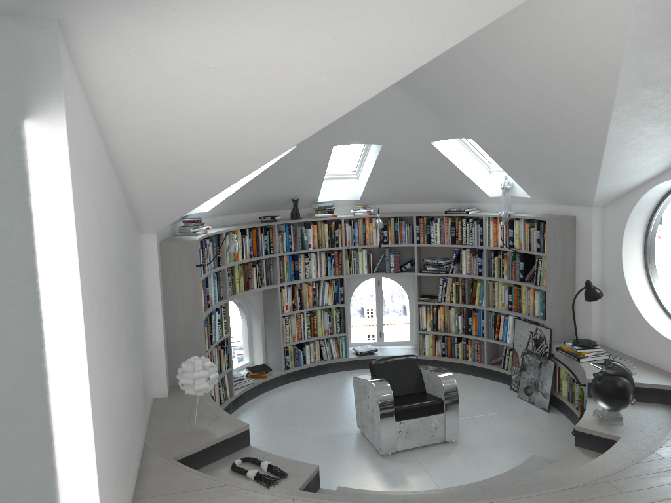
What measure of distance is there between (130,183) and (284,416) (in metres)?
3.43

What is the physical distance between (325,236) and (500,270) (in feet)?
7.26

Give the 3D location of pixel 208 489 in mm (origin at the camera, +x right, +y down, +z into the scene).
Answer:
(-793, 1599, 3632)

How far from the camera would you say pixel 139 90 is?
9.60 ft

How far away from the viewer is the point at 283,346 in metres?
7.25

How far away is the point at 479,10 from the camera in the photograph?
2668 millimetres

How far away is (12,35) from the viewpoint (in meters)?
2.32

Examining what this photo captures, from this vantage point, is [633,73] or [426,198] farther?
[426,198]

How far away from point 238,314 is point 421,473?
2409 cm

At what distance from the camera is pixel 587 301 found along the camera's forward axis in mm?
5830

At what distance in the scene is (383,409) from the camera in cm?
530

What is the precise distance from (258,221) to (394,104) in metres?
2.38

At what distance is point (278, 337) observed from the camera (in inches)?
285

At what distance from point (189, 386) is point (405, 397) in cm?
222

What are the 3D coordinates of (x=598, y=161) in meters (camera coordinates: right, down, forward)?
(2.17, -0.60, 4.79)

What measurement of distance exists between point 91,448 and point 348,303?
225 inches

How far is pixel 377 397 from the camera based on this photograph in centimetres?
532

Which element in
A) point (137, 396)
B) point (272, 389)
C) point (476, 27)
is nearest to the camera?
point (476, 27)

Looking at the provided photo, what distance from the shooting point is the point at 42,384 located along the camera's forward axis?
2476 millimetres

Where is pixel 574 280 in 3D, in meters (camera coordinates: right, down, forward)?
(2.61, 0.51, 6.36)

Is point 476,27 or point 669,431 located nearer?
point 476,27

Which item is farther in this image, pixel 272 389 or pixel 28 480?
pixel 272 389

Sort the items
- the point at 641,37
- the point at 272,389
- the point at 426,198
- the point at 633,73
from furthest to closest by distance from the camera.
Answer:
the point at 426,198 → the point at 272,389 → the point at 633,73 → the point at 641,37
